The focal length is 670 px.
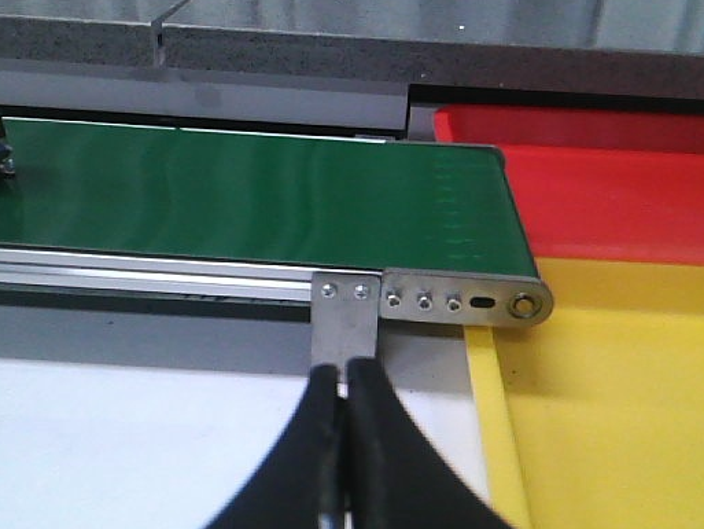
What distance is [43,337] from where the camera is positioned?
376mm

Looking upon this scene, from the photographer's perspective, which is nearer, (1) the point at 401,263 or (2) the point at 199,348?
(1) the point at 401,263

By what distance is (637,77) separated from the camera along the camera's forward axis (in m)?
0.577

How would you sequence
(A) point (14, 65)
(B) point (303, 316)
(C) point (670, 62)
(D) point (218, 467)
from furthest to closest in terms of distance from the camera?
(A) point (14, 65), (C) point (670, 62), (B) point (303, 316), (D) point (218, 467)

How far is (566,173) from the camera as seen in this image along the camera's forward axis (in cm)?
56.8

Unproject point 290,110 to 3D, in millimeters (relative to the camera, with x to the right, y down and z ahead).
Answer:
(-58, -145, 630)

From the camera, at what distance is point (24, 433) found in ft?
1.049

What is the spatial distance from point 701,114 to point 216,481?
0.531m

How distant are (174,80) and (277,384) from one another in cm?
36.9

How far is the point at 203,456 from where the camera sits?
31.3 cm

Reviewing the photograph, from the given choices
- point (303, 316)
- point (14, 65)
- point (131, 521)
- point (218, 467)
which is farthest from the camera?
point (14, 65)

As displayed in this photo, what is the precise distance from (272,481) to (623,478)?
27.4 cm

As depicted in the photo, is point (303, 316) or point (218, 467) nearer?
point (218, 467)

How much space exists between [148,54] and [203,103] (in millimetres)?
66

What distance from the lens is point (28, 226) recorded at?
0.340 metres

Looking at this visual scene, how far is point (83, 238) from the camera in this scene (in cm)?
33.2

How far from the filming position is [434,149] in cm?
44.1

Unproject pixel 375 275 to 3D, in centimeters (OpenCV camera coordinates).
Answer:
(1.1, 0.5, 32.1)

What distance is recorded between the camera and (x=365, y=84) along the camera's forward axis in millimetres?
612

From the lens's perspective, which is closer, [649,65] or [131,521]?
[131,521]

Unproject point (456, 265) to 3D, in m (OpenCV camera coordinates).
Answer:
(0.050, 0.001, 0.326)

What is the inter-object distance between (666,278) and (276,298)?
0.776 ft

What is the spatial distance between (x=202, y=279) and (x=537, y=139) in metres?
0.398
